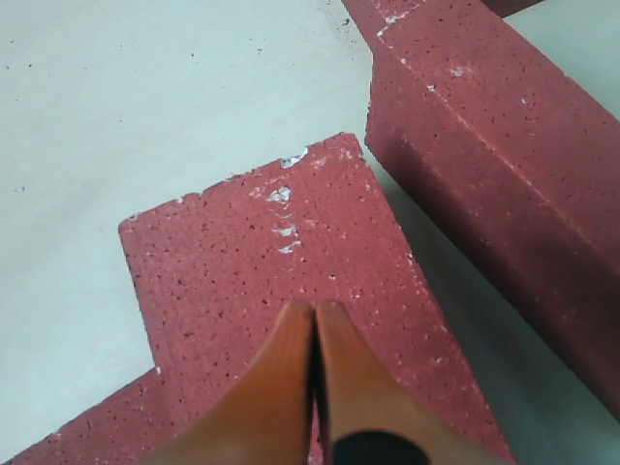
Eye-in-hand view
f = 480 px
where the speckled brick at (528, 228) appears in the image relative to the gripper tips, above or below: above
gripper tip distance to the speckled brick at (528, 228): 15 cm
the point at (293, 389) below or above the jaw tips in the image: below
